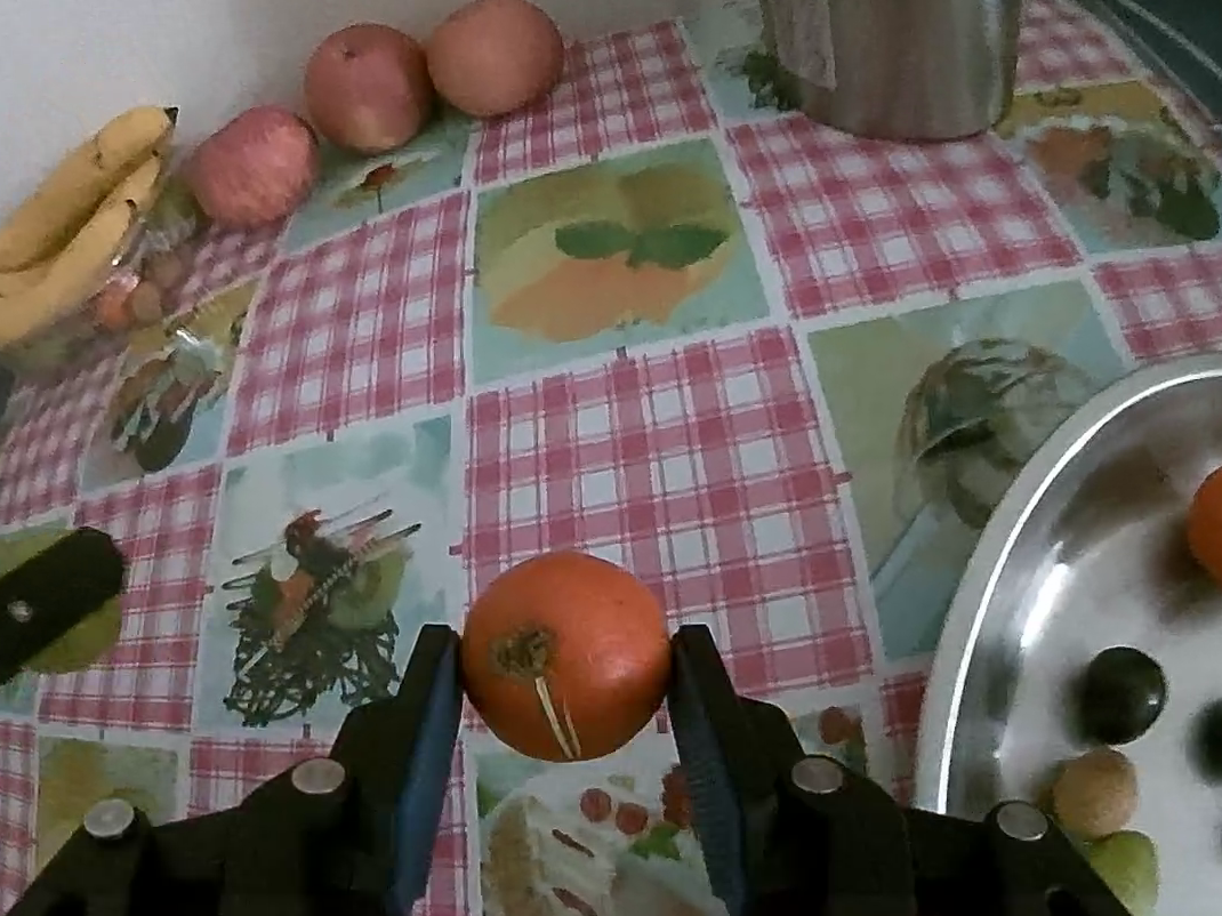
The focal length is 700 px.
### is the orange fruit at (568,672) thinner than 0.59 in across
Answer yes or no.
No.

